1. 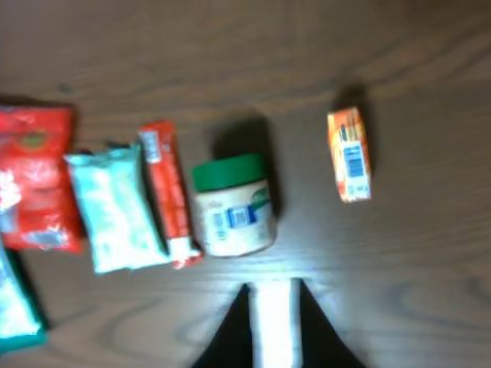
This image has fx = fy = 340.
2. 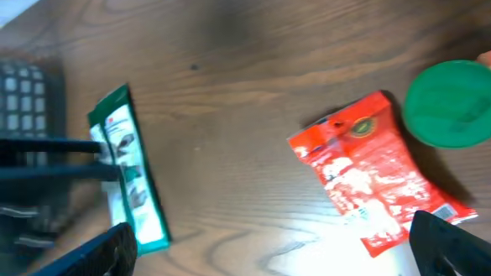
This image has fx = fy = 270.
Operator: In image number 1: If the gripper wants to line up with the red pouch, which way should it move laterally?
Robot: left
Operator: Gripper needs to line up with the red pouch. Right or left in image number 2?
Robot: right
